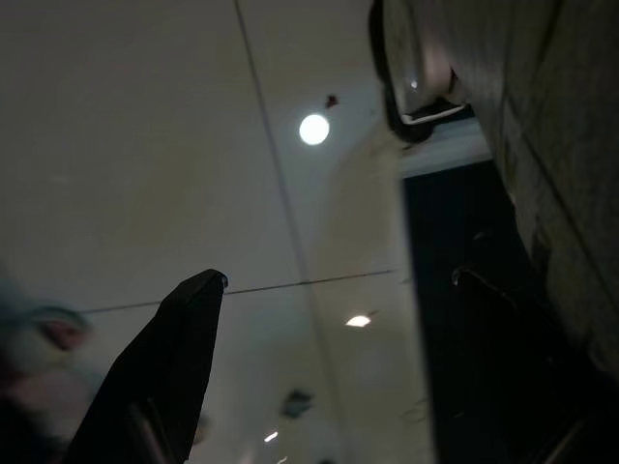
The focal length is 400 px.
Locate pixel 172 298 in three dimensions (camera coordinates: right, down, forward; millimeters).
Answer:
(-31, 15, 87)

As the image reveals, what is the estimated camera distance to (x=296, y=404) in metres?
0.853

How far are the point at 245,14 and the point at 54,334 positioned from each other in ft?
2.535

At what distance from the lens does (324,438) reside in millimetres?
892

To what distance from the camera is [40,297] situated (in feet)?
2.678

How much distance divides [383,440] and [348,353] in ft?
0.811

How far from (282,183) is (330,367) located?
0.398 metres

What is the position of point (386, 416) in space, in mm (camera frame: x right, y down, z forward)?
(156, 394, 835)

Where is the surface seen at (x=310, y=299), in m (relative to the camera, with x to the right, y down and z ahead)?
(-0.004, 0.129, 0.746)

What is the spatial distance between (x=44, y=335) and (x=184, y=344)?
98.8 cm

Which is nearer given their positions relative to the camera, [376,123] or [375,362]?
[376,123]

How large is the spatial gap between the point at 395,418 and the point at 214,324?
84.7 cm

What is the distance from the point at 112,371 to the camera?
0.071 m

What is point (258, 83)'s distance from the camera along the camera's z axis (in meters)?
0.579

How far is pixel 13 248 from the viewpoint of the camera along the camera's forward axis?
793mm

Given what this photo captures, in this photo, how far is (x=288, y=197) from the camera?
2.156 ft

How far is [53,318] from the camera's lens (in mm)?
839

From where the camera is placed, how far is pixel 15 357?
0.905 metres

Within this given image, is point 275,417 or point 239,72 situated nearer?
point 239,72

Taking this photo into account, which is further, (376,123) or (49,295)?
(49,295)
